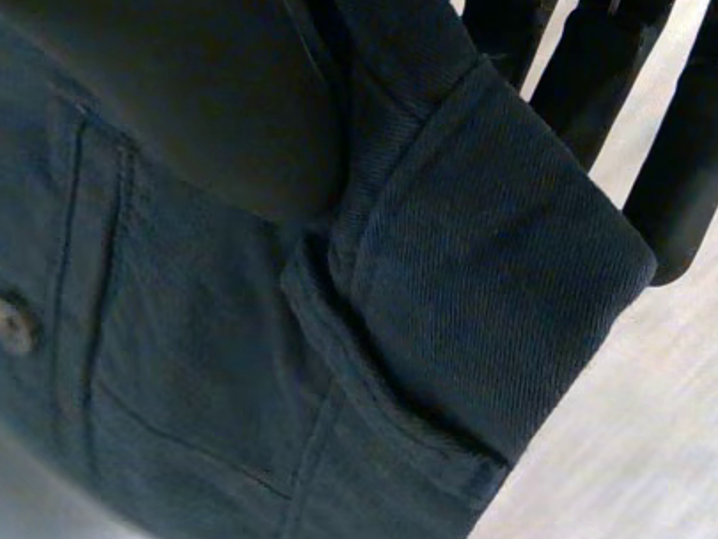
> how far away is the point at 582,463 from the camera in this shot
18.6 inches.
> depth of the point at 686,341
17.1 inches.
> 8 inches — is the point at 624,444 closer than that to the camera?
No.
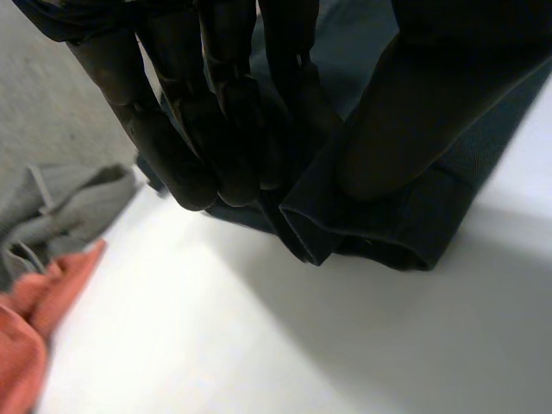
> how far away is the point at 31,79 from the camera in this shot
19.7 inches.
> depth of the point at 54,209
15.8 inches.
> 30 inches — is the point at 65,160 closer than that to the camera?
Yes.
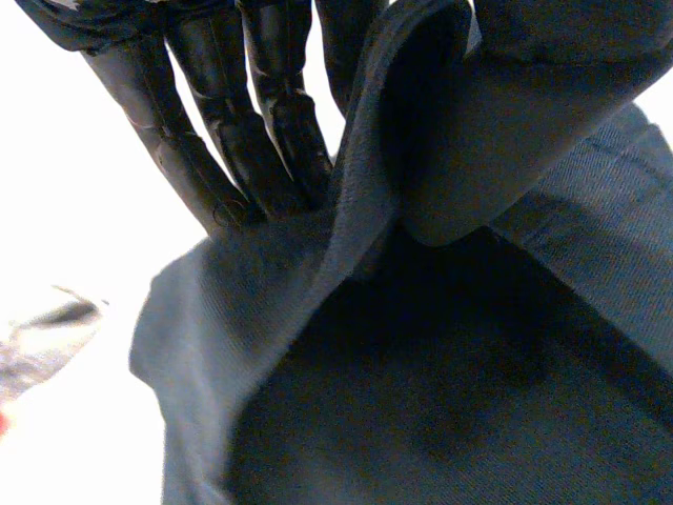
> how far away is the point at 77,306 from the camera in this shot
17.7 inches.
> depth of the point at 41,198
21.7 inches.
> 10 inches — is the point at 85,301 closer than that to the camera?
No.
